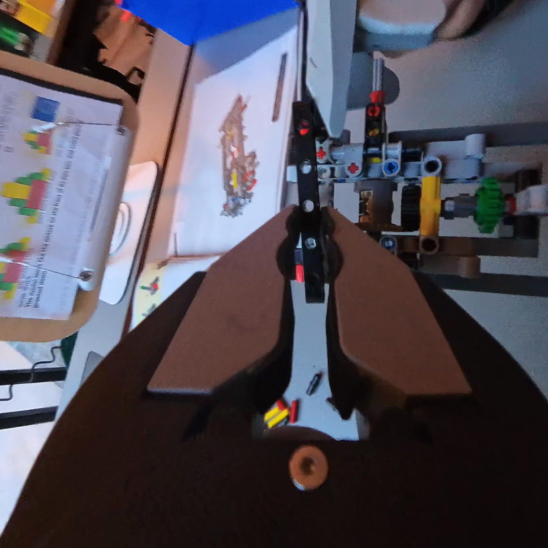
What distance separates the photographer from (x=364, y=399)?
0.071m

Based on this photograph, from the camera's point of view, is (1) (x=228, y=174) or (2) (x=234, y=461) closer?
(2) (x=234, y=461)

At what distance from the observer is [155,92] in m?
0.574

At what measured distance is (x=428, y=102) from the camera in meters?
0.215

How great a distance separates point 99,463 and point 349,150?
0.128 meters

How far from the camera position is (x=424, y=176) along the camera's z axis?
124 millimetres

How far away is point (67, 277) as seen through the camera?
0.411 m

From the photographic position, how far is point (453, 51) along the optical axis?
20.6cm

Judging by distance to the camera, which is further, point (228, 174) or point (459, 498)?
point (228, 174)

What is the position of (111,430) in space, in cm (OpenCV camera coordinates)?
(-2.8, 2.7, 6.6)

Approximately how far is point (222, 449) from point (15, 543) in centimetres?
2.9

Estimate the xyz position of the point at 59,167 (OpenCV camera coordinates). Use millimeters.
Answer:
(-257, -135, 421)

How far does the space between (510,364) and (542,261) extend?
13.6 cm

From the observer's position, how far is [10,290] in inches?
15.74

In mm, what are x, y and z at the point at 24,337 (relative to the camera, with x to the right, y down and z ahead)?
(-267, 63, 402)

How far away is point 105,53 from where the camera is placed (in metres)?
3.257

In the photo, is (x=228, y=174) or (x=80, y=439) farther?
(x=228, y=174)

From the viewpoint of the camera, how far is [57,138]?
423 mm

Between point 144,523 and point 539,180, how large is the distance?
0.150 m

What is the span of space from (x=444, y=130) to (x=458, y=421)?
0.119 metres

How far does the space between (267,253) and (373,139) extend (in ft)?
0.245
